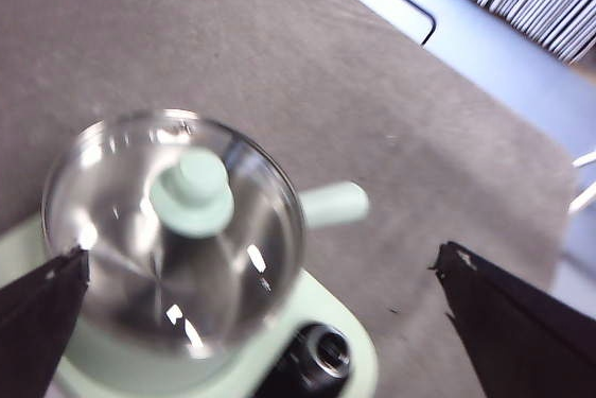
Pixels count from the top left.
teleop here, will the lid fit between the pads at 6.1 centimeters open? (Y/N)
N
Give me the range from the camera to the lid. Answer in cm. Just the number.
26.7
